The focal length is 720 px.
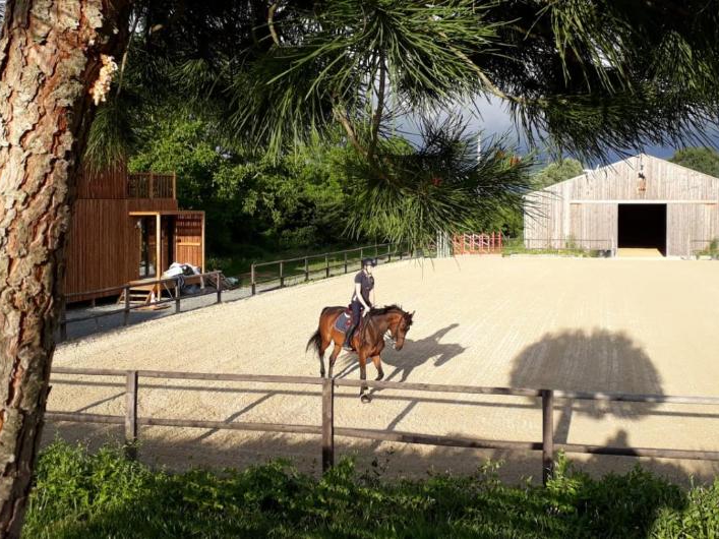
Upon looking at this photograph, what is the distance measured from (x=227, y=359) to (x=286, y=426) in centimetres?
548

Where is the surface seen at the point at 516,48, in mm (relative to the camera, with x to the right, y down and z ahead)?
(734, -1036, 3366)

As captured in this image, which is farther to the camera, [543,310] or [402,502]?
[543,310]

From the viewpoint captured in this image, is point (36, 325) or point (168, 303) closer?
point (36, 325)

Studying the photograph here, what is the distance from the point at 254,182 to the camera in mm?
30508

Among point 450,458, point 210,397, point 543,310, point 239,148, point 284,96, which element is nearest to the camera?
point 284,96

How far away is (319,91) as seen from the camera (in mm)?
2426

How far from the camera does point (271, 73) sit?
2.45 m

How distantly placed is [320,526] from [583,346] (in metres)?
8.71

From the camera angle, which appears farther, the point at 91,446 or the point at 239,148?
the point at 91,446

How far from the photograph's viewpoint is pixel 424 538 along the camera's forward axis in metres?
3.39

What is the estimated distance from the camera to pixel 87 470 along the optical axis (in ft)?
14.0

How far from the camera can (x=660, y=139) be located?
3.02 m

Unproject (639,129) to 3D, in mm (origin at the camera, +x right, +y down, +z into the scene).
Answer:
(1181, -590, 3017)

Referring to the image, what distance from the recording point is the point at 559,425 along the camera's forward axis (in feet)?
22.8

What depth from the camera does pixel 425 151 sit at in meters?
2.95

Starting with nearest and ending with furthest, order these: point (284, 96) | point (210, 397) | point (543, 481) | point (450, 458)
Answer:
1. point (284, 96)
2. point (543, 481)
3. point (450, 458)
4. point (210, 397)

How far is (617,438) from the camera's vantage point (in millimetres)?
6465

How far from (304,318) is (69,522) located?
11.3m

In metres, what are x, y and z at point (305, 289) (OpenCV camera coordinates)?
(-1.57, 0.58, 21.19)

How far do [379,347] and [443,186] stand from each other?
18.8 feet

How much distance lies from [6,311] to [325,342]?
7244 millimetres

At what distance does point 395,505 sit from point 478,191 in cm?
204
